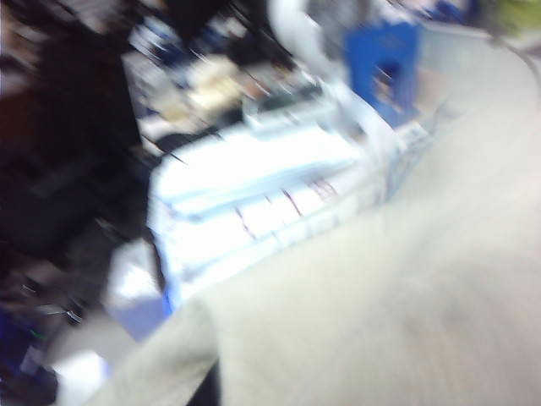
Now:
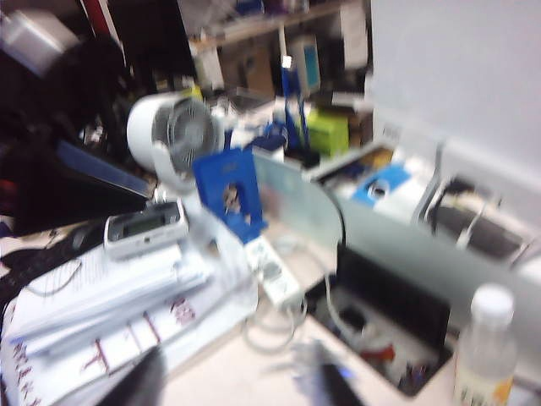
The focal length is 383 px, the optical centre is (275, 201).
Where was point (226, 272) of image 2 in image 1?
[370, 157]
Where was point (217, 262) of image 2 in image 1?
[362, 147]
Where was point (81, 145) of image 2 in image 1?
moved
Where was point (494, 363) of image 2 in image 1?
out of view
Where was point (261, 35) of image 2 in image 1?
out of view
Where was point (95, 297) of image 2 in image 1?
[236, 169]
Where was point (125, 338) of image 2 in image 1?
[266, 210]
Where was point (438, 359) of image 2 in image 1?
out of view
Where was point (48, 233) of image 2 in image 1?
[187, 115]
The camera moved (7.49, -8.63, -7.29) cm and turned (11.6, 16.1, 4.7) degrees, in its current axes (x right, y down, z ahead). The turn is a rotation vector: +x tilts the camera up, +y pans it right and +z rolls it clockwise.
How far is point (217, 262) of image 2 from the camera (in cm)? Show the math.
In image 1: (362, 147)
Lens distortion: small
Without the rotation = (362, 147) rotated by (-11.6, -16.1, -4.7) degrees = (251, 223)
Shift in y = 223 - 262 = -39 px
Pixels from centre = 223 - 201 = 22 px
Depth = (focal length * move down - pixels from centre * move ahead) / shift = (383 * (-8.63) - 22 * (-7.29)) / (-39) = (-3305.29 - (-160.38)) / (-39) = -3144.91 / (-39) = 80.6 cm
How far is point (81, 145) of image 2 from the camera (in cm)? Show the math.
In image 1: it moved, so can't triangulate
Depth: about 29.4 cm
